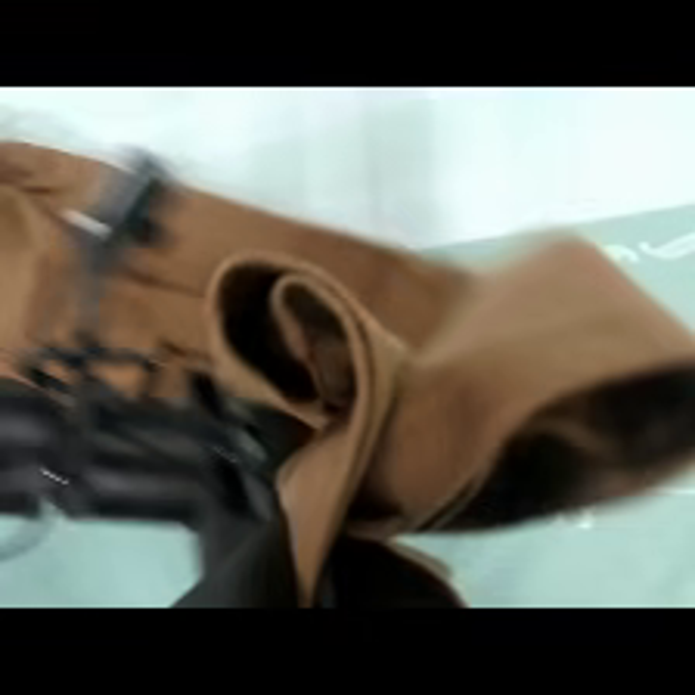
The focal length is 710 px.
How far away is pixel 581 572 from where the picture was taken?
0.367 metres

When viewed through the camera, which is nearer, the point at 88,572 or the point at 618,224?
the point at 618,224

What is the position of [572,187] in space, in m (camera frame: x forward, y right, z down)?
(0.363, 0.138, -0.101)

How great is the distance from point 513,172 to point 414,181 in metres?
0.055

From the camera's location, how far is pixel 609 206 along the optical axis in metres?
0.355

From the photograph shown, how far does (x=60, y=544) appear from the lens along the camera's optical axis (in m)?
0.543

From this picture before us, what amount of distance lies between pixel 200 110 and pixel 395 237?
0.540ft

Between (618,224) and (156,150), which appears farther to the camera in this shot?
(156,150)

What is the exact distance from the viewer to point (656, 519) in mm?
350

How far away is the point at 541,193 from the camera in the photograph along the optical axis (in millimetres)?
370

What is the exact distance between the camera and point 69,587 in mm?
541

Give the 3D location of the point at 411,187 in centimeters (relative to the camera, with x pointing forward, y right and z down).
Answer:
(40.3, 6.2, -11.3)

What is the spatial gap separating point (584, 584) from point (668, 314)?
0.466 feet

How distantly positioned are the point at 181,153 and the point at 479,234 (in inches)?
8.33

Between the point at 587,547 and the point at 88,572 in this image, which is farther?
the point at 88,572

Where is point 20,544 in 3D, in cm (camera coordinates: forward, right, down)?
(56.2, -22.2, 12.5)

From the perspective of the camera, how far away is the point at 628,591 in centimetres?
35.7

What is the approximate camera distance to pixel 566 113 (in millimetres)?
362

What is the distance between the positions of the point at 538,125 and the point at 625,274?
0.295 ft

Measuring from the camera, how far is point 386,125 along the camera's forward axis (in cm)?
40.8

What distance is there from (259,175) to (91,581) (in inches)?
12.51
